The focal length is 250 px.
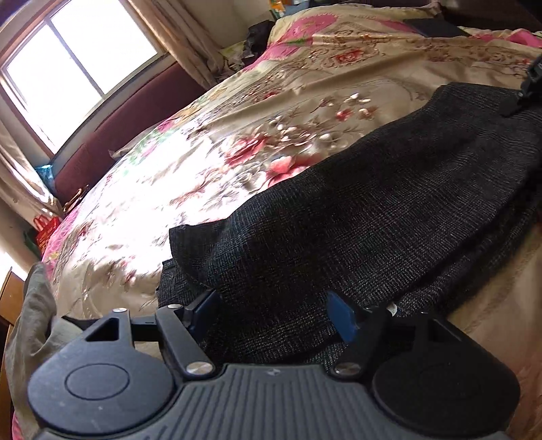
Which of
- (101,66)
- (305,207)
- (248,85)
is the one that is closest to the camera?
(305,207)

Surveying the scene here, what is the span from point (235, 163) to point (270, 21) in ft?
5.626

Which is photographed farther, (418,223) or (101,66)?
(101,66)

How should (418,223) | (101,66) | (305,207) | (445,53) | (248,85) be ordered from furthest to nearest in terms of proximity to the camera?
(101,66) → (248,85) → (445,53) → (305,207) → (418,223)

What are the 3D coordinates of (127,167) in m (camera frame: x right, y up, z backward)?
(-0.611, 0.289, -0.903)

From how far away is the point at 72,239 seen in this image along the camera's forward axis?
66.0 cm

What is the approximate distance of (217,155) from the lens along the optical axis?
1.516 ft

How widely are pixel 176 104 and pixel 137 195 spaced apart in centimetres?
167.8

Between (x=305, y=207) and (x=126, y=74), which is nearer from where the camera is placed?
(x=305, y=207)

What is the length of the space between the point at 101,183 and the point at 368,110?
1.163m

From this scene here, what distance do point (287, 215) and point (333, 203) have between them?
3.4 cm

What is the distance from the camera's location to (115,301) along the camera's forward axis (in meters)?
0.308

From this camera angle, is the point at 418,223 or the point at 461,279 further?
the point at 418,223

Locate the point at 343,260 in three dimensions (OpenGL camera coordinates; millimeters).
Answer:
(45, -16, -157)

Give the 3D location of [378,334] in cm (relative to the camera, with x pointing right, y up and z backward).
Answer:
(3.6, -3.4, -7.6)

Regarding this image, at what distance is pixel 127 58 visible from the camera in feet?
5.183

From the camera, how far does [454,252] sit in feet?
0.426

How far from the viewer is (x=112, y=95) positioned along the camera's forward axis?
64.42 inches

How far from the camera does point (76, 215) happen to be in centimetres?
92.7

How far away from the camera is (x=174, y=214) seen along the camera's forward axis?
0.391 metres

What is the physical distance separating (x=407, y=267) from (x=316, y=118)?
331 mm

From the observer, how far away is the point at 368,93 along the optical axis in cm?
36.9

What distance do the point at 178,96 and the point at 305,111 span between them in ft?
6.142
